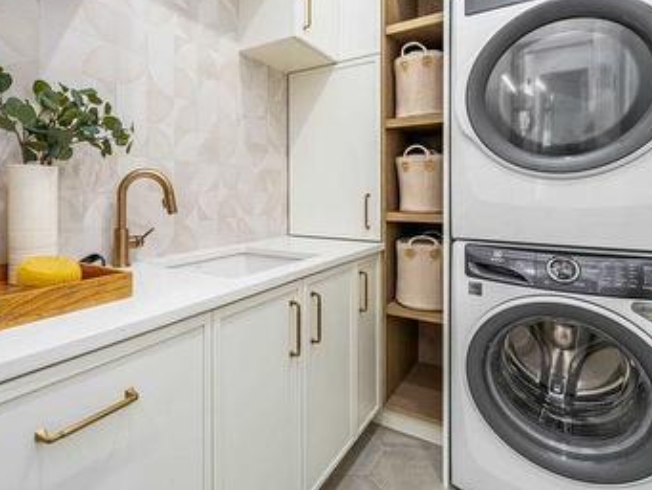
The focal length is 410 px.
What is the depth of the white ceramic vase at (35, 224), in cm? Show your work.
Edge pixels: (15, 164), (14, 283)
Real size ≈ 27.0 cm
Apparent size = sqrt((15 - 14)^2 + (283 - 164)^2) = 119 px
Distance from the camera = focal length * real size / apparent size = 410 * 27.0 / 119 = 93.0 cm
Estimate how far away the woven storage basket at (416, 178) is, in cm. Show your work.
Edge pixels: (418, 144), (418, 213)
Real size ≈ 29.0 cm
Apparent size = 213 - 144 = 69 px
Distance from the camera = focal length * real size / apparent size = 410 * 29.0 / 69 = 172.3 cm
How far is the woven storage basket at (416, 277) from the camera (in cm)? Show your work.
Edge pixels: (420, 234), (419, 310)
Real size ≈ 32.0 cm
Apparent size = sqrt((420 - 419)^2 + (310 - 234)^2) = 76 px
Distance from the camera = focal length * real size / apparent size = 410 * 32.0 / 76 = 172.6 cm
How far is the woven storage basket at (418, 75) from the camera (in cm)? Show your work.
Edge pixels: (418, 41), (418, 116)
Real size ≈ 31.4 cm
Apparent size = 116 - 41 = 75 px
Distance from the camera = focal length * real size / apparent size = 410 * 31.4 / 75 = 171.7 cm
